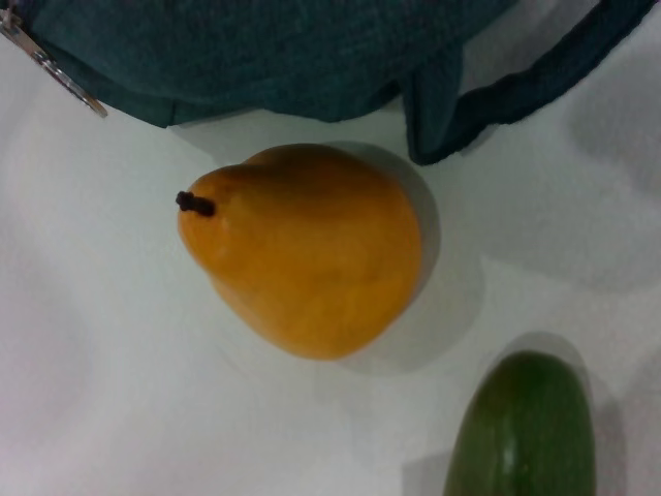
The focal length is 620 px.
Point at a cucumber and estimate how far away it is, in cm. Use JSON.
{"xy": [527, 434], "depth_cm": 18.9}
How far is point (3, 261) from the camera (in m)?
0.29
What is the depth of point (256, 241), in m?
0.18
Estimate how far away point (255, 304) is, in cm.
19.4
